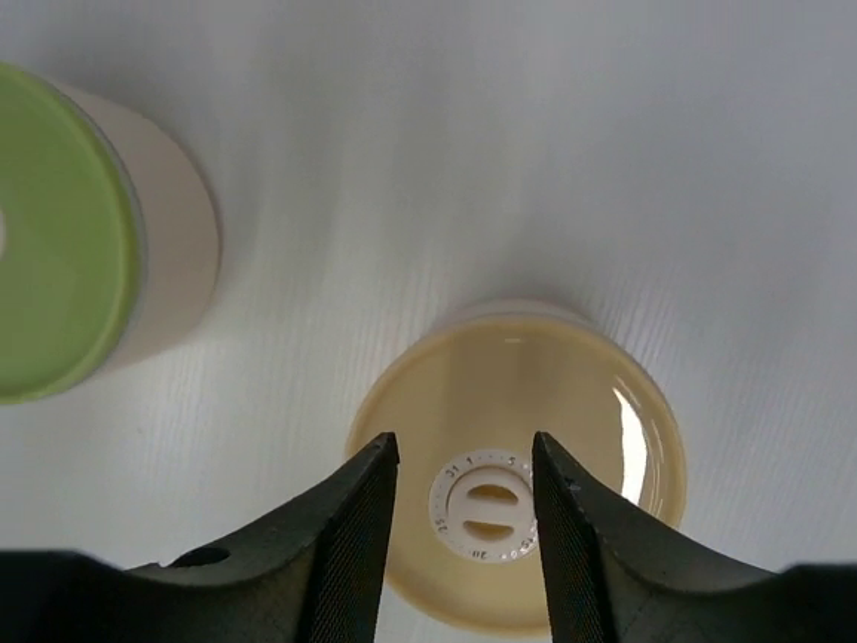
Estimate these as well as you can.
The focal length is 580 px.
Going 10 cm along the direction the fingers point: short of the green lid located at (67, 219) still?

No

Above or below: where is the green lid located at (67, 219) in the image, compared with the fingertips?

Above

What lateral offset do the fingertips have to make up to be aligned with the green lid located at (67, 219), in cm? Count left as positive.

13

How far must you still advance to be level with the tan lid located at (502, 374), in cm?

4

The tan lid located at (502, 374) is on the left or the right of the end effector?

right

